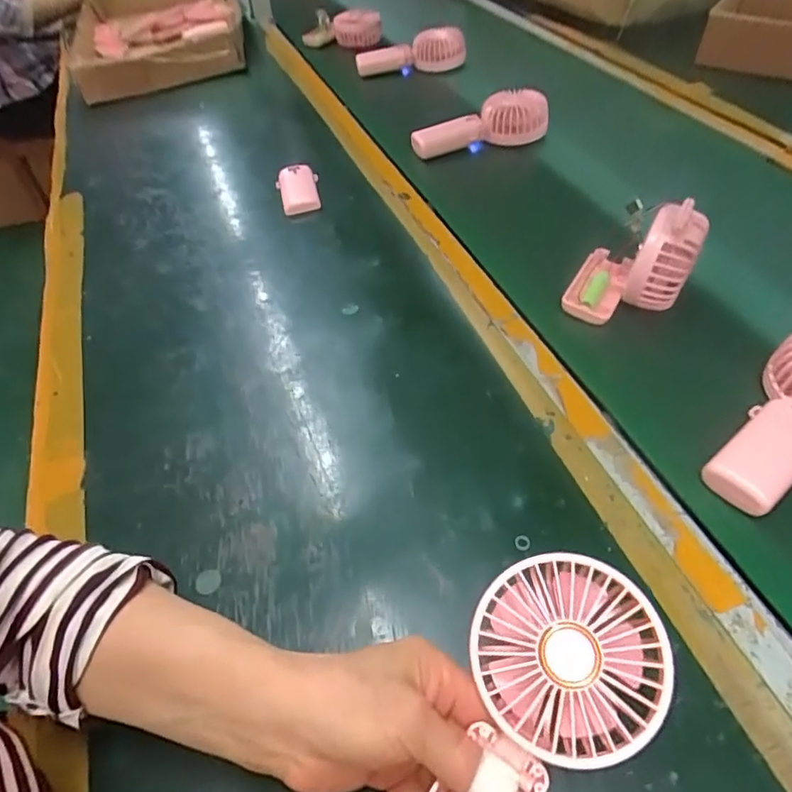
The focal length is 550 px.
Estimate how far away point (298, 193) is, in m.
0.640
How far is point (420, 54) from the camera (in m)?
0.851
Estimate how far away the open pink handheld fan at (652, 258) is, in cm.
48.2
